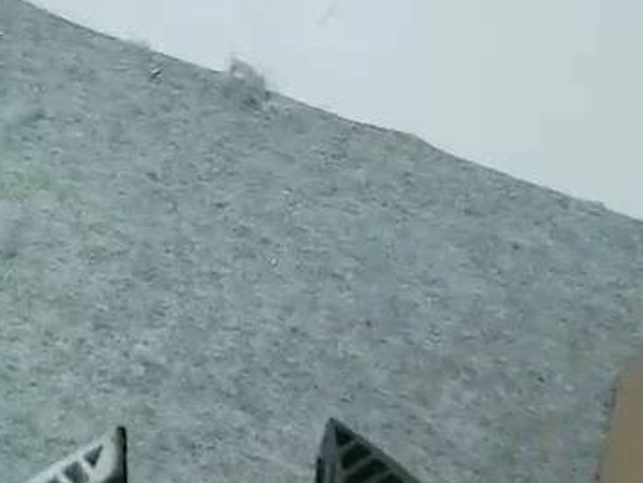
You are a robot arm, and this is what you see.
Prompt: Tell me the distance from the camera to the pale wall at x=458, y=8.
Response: About 17.1 inches from the camera.

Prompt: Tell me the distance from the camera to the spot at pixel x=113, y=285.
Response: About 11.0 inches from the camera.

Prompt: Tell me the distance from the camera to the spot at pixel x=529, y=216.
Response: About 14.0 inches from the camera.

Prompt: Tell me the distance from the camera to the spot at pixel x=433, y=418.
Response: About 10.4 inches from the camera.

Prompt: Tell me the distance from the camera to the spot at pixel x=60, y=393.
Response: About 9.5 inches from the camera.

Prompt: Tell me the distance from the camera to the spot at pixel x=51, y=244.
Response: About 11.4 inches from the camera.

